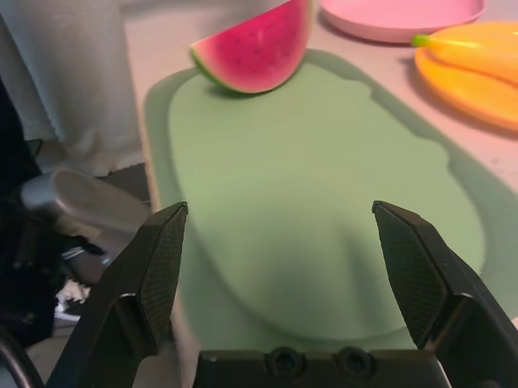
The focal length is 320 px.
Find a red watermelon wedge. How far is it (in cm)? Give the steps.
Pixel: (248, 58)
Edge pixels: (247, 21), (276, 85)
Size in pixels = sqrt((276 - 247)^2 + (85 - 21)^2) = 70 px
Physical size ≈ 5.7 cm
Depth = focal length * physical size / size in pixels = 320 * 5.7 / 70 = 26.1 cm
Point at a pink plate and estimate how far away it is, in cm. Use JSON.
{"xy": [401, 18], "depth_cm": 37.9}
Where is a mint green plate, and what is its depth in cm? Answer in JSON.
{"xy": [279, 171], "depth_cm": 21.4}
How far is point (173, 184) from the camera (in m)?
0.212
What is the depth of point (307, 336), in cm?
14.3
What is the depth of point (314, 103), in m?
0.264
